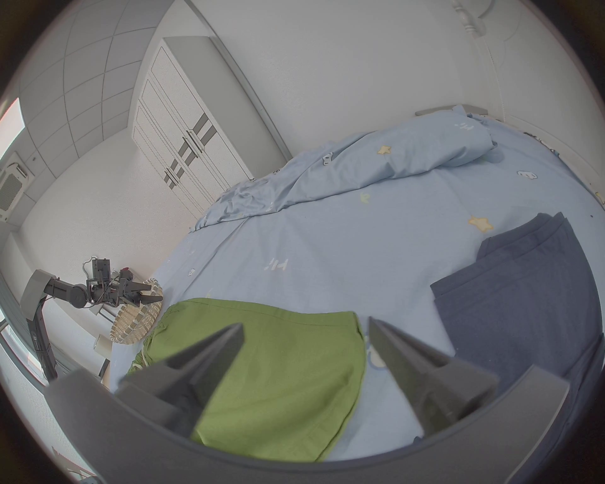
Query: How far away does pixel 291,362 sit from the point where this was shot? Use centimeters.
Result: 15.5 cm.
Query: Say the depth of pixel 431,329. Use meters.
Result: 0.116 m.
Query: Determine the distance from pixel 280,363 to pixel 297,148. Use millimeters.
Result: 1607 mm.
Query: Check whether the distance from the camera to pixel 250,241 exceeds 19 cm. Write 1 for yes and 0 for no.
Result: 1
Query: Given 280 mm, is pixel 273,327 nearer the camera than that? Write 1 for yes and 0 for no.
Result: 1
